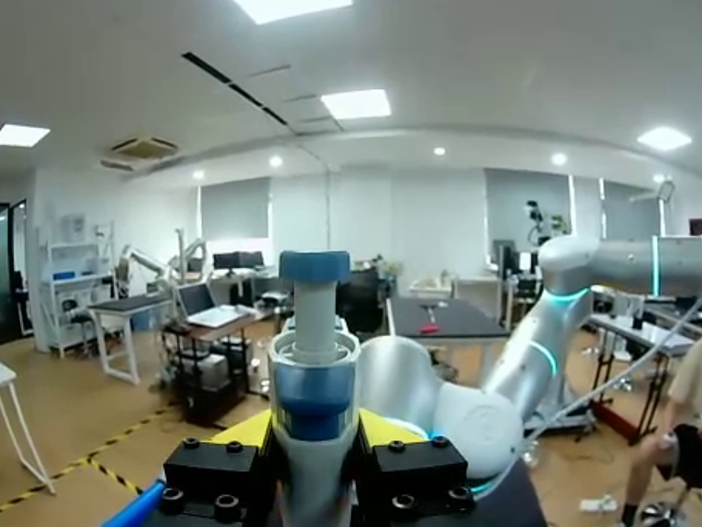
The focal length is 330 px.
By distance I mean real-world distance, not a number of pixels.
dist the spot at (70,281) to the spot at (490,179)? Estimated: 640 cm.
dist the spot at (451,165) to the spot at (46,373)? Estimated: 631 cm.
dist the spot at (473,375) to the spot at (327,100)? Estimated: 293 cm.
From the camera's viewpoint, is the spot at (46,373) closer in than the spot at (70,281)? (yes/no) Yes
In terms of distance to the camera, which is greater: the spot at (327,100) or the spot at (490,179)? The spot at (490,179) lies farther out.
Depth estimate for the spot at (473,375), please. Depth: 292 cm.
How far away from the viewer does the spot at (94,161) sit? I'd estimate 337 cm.
Please report the distance between the lens and the spot at (451,165). 502 cm from the camera.
